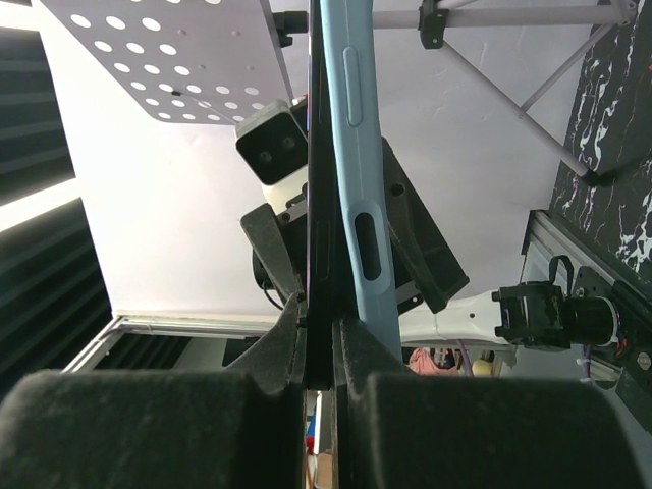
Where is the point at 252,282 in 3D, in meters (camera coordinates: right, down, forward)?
(-0.169, 0.077, 0.907)

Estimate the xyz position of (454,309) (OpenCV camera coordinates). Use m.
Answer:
(0.175, 0.083, 0.543)

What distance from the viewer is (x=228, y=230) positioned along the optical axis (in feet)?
2.803

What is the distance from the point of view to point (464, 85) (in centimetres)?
68.6

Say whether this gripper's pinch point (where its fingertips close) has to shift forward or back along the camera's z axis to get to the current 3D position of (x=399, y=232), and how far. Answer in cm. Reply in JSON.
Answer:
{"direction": "forward", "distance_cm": 4.2}

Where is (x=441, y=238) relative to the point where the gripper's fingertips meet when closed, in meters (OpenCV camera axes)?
(0.067, -0.025, 0.079)

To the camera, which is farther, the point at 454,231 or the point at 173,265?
the point at 173,265

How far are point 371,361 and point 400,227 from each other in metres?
0.118

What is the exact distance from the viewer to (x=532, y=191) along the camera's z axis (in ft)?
2.475

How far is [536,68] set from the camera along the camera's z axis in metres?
0.662

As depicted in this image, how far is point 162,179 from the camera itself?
81.9 cm

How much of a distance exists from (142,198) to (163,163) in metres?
0.100

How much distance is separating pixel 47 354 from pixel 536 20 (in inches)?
114.07

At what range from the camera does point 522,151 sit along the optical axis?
0.724 m

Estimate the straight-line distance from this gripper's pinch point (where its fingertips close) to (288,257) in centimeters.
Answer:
7.8

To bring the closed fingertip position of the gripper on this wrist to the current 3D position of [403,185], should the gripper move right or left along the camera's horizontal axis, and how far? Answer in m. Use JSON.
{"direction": "right", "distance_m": 0.044}

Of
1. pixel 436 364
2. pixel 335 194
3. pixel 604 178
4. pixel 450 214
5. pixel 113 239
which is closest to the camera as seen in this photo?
pixel 335 194

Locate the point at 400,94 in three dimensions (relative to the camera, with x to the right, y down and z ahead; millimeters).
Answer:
(131, -273, 704)

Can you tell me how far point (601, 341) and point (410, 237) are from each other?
461 millimetres

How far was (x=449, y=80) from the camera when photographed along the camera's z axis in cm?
68.6

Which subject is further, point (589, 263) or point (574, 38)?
point (574, 38)

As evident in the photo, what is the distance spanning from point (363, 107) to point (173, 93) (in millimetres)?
589

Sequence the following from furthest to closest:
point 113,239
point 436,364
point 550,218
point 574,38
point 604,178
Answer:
point 436,364
point 113,239
point 550,218
point 574,38
point 604,178

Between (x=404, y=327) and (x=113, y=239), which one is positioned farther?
(x=113, y=239)

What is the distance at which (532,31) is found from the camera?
0.639 meters

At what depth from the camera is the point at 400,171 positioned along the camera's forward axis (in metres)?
0.223

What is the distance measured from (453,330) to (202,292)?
0.612 metres
